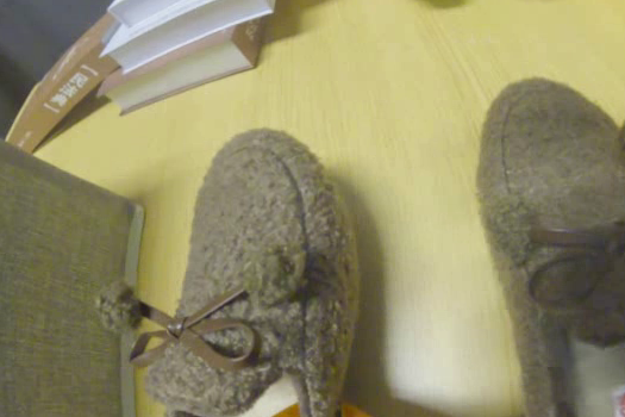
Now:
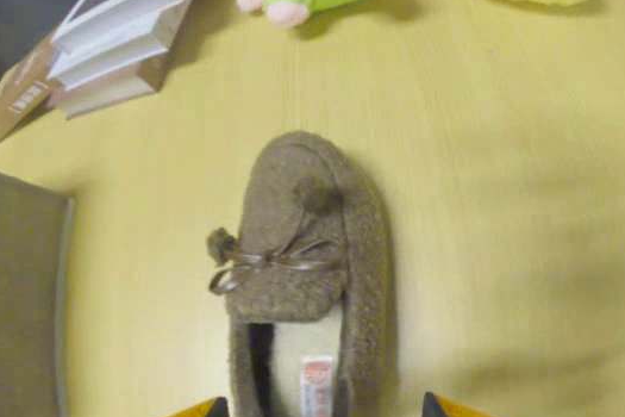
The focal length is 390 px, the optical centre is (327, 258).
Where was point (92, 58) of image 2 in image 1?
[163, 27]
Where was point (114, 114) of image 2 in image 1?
[194, 98]
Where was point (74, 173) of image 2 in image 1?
[142, 174]
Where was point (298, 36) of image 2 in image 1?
[431, 5]
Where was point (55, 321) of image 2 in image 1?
[122, 378]
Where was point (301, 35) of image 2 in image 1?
[435, 4]
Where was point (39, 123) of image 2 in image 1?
[86, 123]
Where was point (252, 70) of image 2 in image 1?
[387, 39]
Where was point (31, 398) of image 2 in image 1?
out of view
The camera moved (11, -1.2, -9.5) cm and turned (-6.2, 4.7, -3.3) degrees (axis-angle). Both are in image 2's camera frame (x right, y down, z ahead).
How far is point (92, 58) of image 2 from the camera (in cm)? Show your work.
Same point in image 1: (163, 27)
Lens distortion: too large to triangulate
Depth by eye ≈ 31.0 cm
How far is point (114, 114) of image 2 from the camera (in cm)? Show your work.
Same point in image 1: (194, 98)
Lens distortion: too large to triangulate
Depth by eye ≈ 37.2 cm
